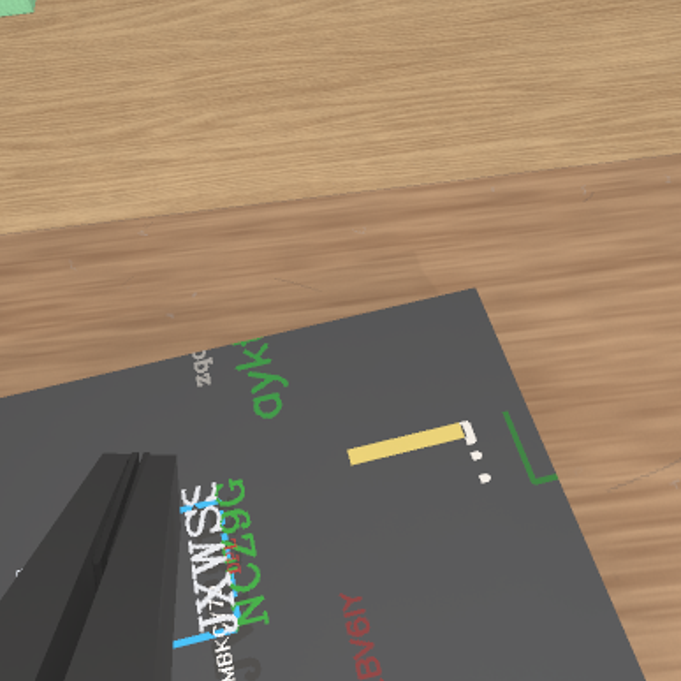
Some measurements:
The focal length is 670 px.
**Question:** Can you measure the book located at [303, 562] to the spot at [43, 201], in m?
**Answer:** 1.418

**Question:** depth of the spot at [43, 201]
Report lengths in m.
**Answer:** 1.403

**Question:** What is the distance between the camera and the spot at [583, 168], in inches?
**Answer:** 10.8

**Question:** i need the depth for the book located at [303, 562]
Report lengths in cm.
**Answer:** 18.9

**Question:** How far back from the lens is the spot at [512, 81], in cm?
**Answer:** 153.9

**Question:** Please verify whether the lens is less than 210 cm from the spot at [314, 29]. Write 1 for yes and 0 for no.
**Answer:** 1

